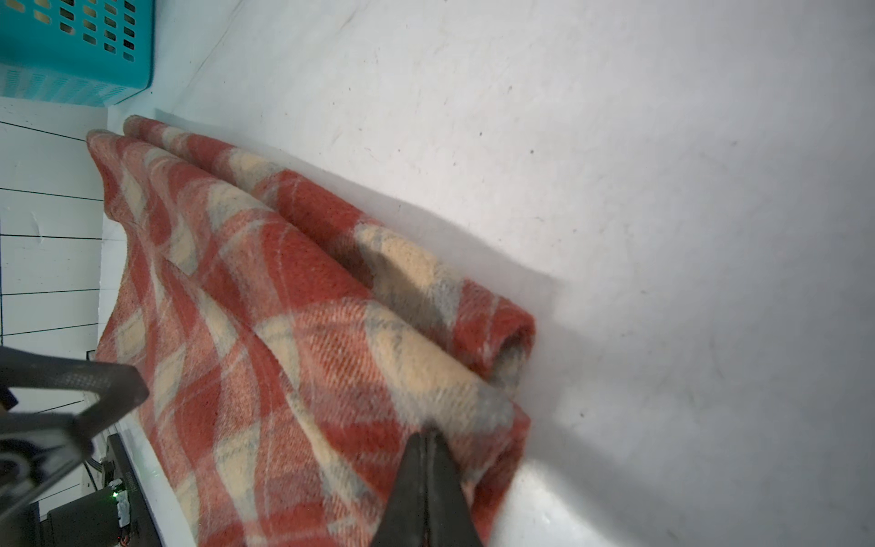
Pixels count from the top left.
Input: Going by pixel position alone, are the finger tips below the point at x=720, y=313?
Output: Yes.
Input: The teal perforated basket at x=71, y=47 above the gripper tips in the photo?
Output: Yes.
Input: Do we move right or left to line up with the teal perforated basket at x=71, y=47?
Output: Left, that's it.
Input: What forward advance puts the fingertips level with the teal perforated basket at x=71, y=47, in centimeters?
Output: 25.7 cm in the pointing direction.
